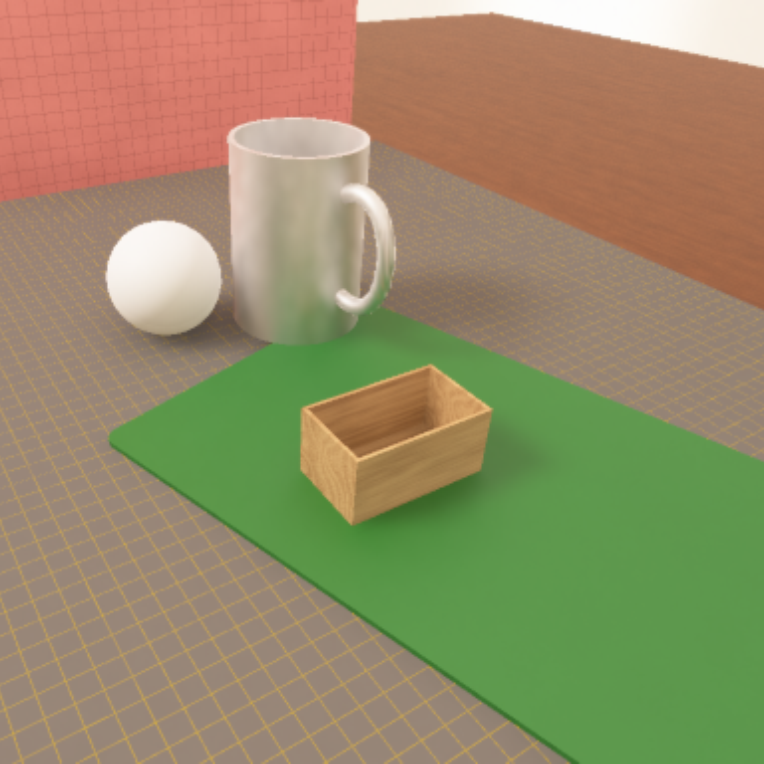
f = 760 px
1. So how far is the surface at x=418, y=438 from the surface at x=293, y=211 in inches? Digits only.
6
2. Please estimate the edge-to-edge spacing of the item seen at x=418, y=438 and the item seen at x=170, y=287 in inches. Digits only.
5
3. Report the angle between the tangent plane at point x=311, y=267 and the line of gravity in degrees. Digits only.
0
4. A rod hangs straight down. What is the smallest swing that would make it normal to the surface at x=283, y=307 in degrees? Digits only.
90
